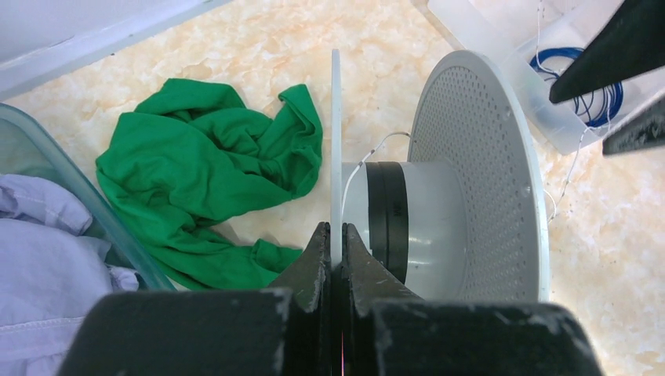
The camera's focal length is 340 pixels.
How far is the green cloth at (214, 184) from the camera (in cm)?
32.6
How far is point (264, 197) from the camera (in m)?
0.36
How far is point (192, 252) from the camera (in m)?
0.34
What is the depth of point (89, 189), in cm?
30.3
